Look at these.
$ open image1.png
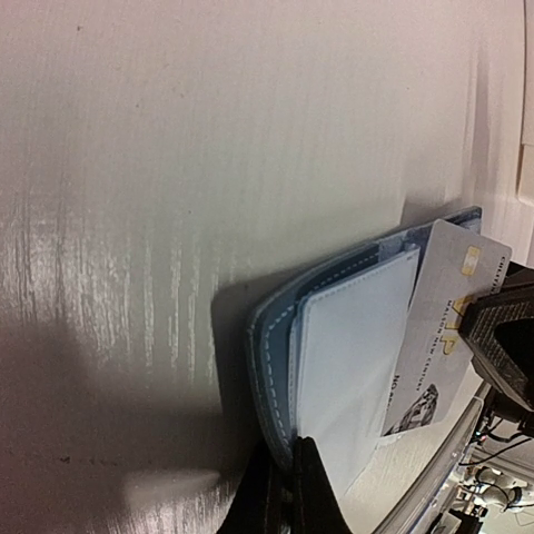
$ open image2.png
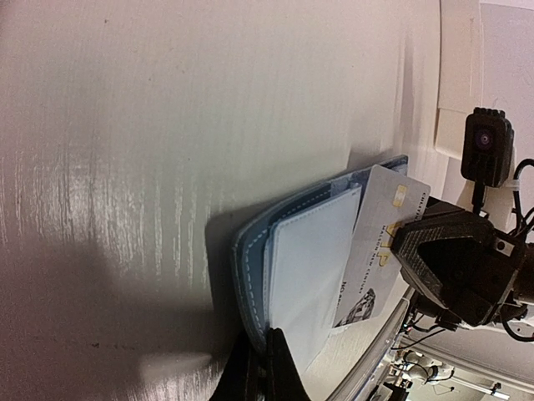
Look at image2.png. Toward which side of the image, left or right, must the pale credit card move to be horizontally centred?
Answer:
left
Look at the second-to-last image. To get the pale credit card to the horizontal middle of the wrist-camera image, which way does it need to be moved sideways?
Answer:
left
